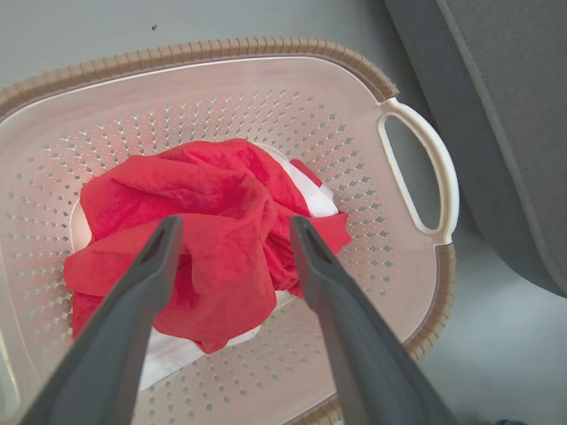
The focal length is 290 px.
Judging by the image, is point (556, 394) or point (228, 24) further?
point (556, 394)

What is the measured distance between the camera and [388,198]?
25.4cm

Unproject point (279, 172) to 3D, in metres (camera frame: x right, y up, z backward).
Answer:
(-0.004, 0.035, -0.255)

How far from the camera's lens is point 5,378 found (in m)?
0.121

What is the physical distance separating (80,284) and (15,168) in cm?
9.1

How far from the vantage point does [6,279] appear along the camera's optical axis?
0.141 meters

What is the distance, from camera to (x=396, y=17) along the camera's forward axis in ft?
1.341

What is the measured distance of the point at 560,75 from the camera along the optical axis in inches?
10.23

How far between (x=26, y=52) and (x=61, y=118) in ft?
0.687

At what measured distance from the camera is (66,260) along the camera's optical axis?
0.200 metres

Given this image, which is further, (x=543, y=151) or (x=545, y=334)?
(x=545, y=334)

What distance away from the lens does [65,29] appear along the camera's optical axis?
283 mm

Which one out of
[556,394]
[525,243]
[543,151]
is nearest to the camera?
[543,151]

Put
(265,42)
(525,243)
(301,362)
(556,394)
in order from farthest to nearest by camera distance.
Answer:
1. (556,394)
2. (525,243)
3. (301,362)
4. (265,42)

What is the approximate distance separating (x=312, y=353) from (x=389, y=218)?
0.417 feet

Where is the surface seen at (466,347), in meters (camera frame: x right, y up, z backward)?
(0.248, -0.184, -0.421)

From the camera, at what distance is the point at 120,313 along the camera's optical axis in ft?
0.214

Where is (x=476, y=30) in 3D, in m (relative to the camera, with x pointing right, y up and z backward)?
(0.197, 0.185, -0.304)

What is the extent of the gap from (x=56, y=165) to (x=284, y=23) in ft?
1.140

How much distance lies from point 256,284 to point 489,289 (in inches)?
16.07

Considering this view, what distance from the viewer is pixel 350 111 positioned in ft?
0.815

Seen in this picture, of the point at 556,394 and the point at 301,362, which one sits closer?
the point at 301,362

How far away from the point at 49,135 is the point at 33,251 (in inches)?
3.09
